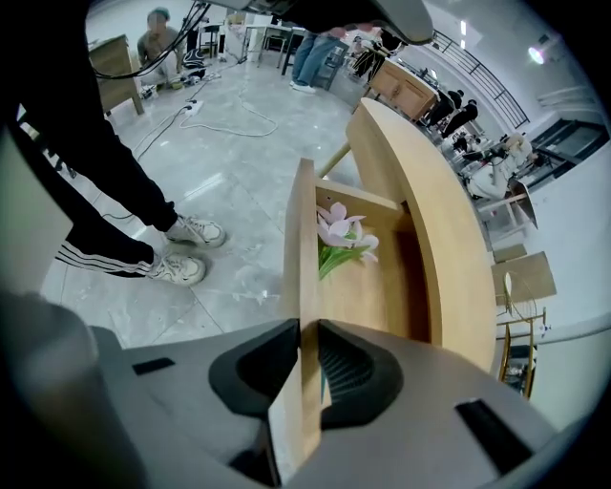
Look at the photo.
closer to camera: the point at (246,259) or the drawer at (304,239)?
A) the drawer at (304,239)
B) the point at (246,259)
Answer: A)
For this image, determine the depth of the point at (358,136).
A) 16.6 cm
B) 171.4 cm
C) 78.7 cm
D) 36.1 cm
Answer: D)
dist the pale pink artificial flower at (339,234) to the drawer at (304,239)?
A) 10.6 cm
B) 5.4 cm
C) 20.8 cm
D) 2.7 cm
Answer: B)
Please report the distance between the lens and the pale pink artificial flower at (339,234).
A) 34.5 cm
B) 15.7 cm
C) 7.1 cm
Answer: B)
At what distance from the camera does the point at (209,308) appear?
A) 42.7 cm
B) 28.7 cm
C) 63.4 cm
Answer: A)
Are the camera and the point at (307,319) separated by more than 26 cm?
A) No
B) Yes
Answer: A)
